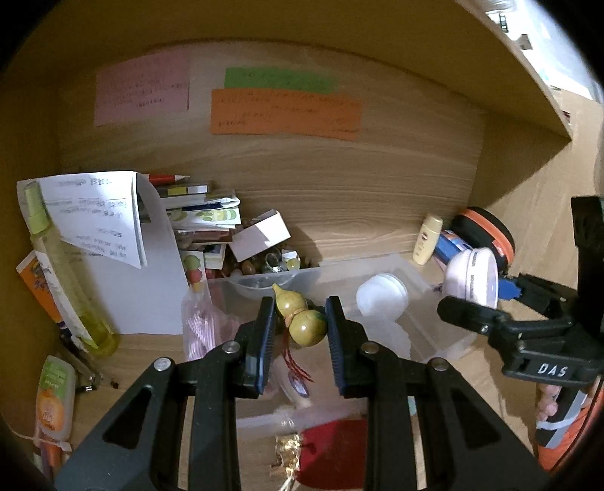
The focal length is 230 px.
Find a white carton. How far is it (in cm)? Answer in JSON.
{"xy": [261, 234], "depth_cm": 27.5}
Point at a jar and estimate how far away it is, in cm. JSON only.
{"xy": [470, 280], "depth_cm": 12.3}
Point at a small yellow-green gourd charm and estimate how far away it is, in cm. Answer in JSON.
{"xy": [304, 325], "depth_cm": 10.5}
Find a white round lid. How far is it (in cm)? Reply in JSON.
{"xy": [381, 298], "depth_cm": 26.9}
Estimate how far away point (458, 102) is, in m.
0.30
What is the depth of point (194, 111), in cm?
23.7
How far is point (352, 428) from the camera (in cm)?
16.4
